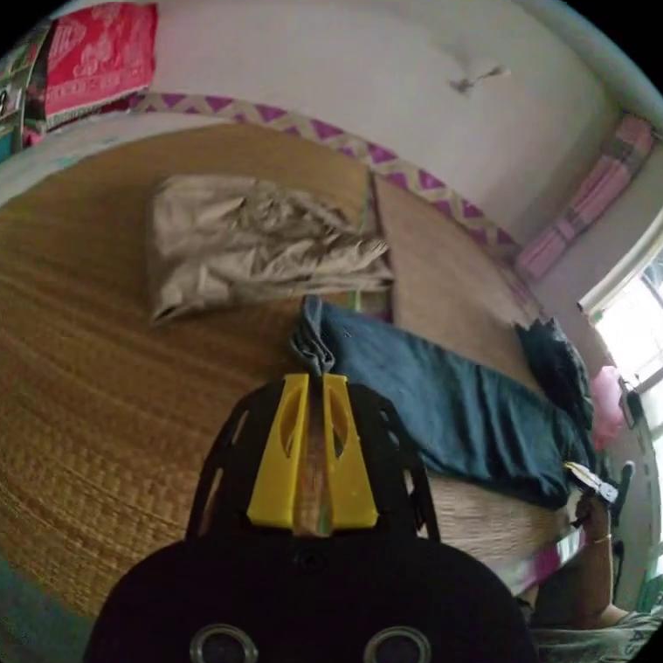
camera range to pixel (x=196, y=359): 23.2 centimetres
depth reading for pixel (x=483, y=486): 30.2 centimetres
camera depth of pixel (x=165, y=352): 22.1 centimetres
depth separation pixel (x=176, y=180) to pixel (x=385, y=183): 94.2 centimetres
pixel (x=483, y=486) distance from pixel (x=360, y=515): 39.4 centimetres
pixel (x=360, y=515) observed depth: 5.5 centimetres
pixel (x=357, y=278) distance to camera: 40.9 centimetres
